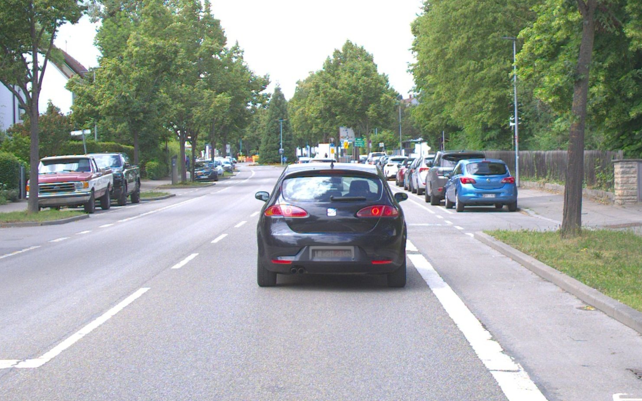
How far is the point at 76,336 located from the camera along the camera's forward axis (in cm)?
1264

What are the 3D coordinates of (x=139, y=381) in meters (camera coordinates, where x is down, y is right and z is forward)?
(1.22, -1.23, 10.08)

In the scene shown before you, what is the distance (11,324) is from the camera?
13.9 meters

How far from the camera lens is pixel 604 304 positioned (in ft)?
49.6

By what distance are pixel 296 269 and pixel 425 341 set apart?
13.0 ft

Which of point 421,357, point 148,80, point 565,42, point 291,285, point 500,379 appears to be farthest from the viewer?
point 148,80

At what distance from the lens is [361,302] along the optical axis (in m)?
15.7

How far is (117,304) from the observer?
50.5 feet

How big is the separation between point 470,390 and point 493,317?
14.8ft

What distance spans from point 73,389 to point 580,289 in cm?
844

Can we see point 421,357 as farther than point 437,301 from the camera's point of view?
No

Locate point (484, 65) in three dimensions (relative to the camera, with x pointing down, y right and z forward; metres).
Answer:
(-5.69, 6.91, 62.73)

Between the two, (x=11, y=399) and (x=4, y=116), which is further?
(x=4, y=116)

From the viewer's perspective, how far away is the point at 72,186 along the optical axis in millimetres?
45355

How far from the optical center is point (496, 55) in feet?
216

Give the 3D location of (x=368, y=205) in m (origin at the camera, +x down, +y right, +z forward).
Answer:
(0.06, 0.52, 16.12)

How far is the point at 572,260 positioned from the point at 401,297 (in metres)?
5.60

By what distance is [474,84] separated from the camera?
65.2m

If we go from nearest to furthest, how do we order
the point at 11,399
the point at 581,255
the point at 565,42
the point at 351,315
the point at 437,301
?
the point at 11,399 → the point at 351,315 → the point at 437,301 → the point at 581,255 → the point at 565,42

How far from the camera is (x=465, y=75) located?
65.8m

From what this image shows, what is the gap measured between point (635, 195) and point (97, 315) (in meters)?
27.2

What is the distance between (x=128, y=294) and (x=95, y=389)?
22.0 feet

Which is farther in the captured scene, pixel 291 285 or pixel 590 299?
pixel 291 285
